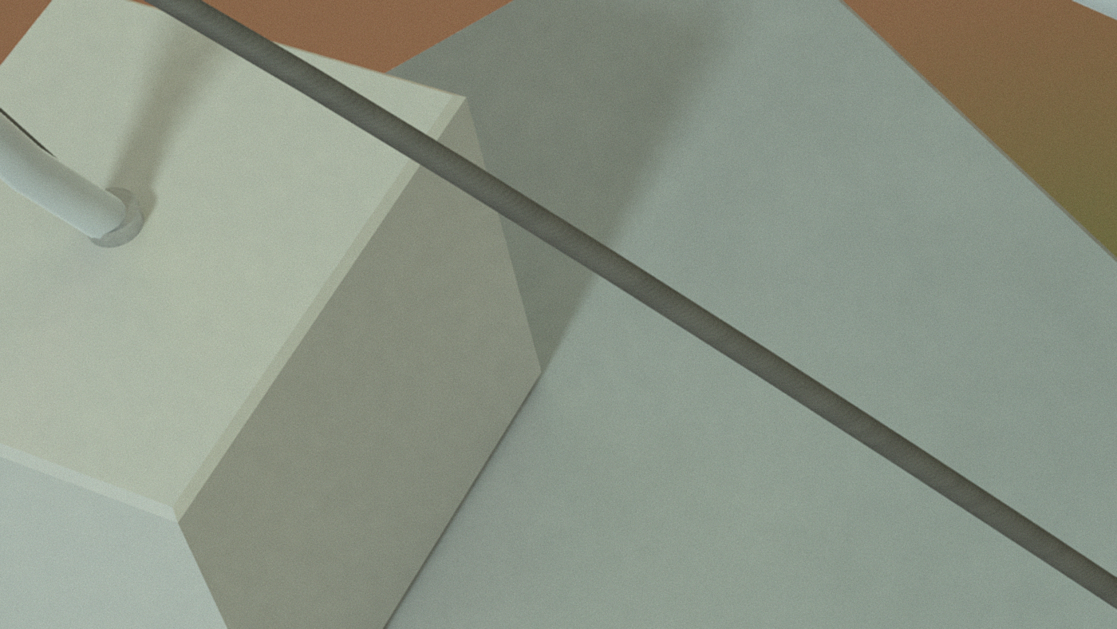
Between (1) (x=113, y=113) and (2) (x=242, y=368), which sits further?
(1) (x=113, y=113)

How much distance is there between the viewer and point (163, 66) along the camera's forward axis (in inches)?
26.71

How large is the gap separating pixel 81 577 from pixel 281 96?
11.9 cm

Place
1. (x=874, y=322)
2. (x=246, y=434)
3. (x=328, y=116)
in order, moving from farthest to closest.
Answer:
1. (x=874, y=322)
2. (x=328, y=116)
3. (x=246, y=434)

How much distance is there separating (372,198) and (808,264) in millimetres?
153

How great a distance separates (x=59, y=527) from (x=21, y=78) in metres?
0.116

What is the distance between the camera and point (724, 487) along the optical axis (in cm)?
71.2

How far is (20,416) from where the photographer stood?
61.9 centimetres

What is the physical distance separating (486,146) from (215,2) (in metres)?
1.149

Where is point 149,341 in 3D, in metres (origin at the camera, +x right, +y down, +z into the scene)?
(-0.089, 0.006, 0.627)

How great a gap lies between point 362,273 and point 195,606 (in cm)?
8.2

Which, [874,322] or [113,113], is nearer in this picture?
[113,113]

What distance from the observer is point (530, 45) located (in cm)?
81.6

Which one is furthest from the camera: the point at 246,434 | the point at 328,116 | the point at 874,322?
the point at 874,322

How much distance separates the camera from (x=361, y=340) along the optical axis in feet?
2.124

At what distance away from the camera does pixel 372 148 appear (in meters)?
0.651

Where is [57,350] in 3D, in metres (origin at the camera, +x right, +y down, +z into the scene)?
(-0.109, 0.008, 0.629)

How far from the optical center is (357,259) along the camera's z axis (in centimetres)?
63.5

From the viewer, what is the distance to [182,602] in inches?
24.82

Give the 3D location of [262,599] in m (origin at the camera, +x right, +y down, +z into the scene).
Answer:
(-0.066, 0.063, 0.641)

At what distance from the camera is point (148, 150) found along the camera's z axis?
66.2 cm
